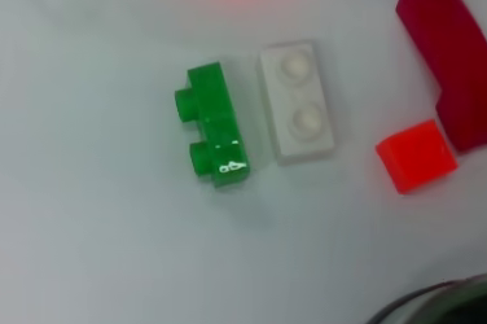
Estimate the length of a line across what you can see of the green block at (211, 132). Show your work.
Actual size ≈ 3.3 cm
Endpoints: (193, 69), (226, 184)
Apparent size = sqrt((226 - 193)^2 + (184 - 69)^2) = 120 px
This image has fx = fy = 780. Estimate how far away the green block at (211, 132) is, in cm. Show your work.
Depth = focal length * actual size / apparent size = 780 * 3.3 / 120 = 21.4 cm
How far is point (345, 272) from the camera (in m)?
0.217
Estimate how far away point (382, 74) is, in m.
0.234
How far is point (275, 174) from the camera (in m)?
0.223
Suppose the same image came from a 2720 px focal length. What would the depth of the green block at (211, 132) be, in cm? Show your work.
Depth = focal length * actual size / apparent size = 2720 * 3.3 / 120 = 74.8 cm
